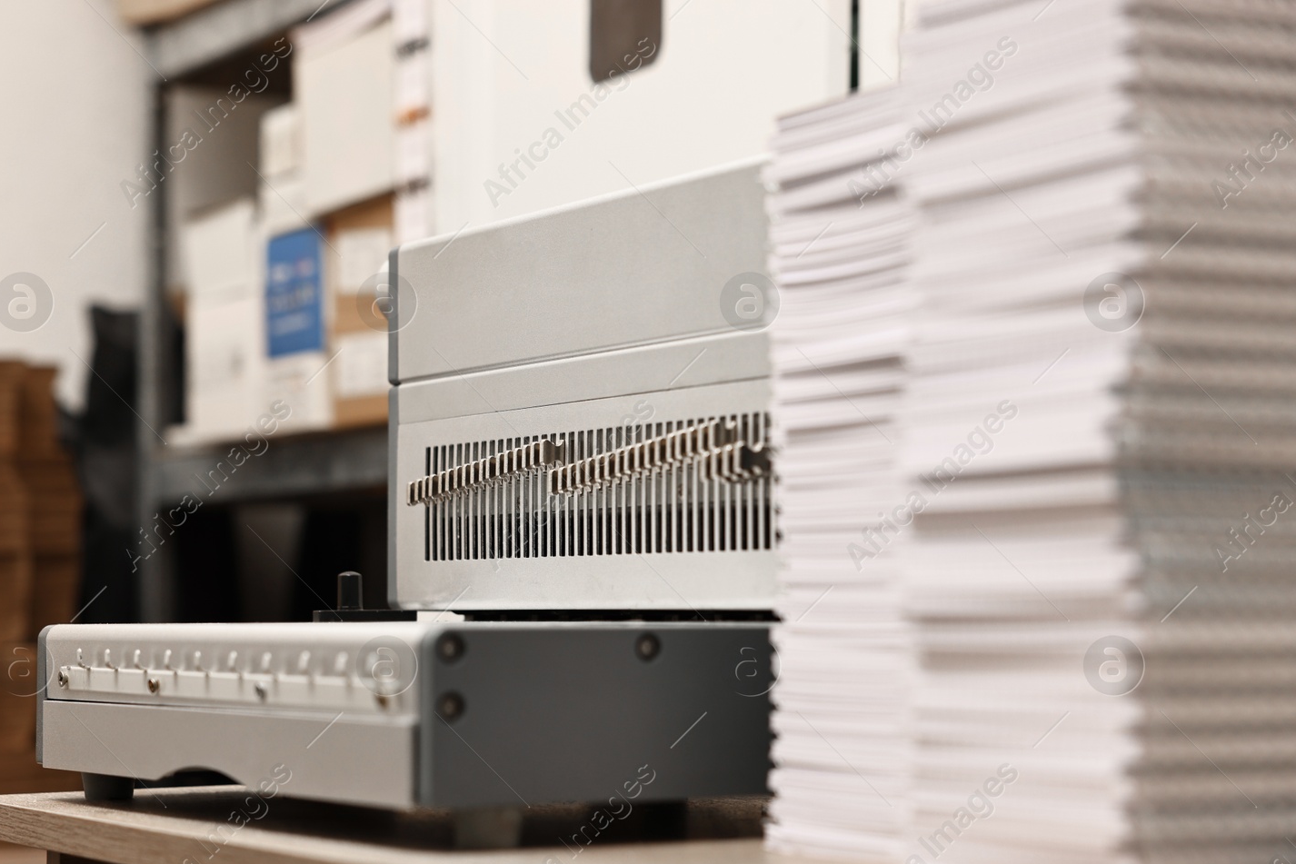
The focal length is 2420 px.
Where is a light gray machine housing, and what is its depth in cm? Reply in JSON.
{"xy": [585, 406], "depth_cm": 144.9}
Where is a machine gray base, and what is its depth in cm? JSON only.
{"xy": [478, 727], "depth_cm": 126.9}
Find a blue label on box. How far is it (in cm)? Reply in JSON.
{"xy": [294, 293], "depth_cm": 272.2}
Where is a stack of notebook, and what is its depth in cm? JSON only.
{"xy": [842, 481], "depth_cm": 129.1}
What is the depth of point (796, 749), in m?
1.30
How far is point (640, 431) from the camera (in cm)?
142.2
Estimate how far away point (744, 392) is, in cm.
137.6
